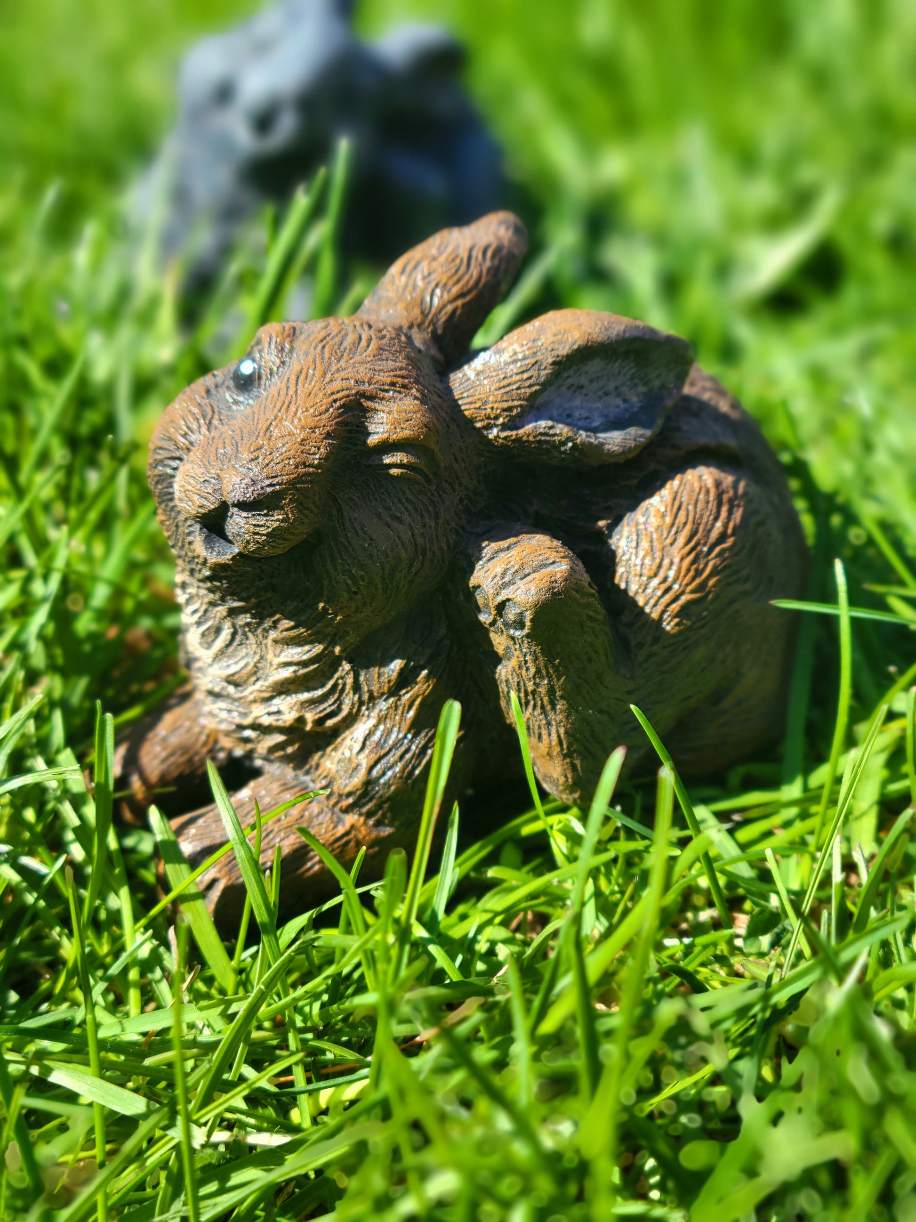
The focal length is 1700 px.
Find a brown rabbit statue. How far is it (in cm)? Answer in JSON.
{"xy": [456, 560], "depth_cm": 31.7}
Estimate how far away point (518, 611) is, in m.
0.303
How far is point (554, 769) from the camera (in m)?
0.321
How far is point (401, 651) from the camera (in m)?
0.318
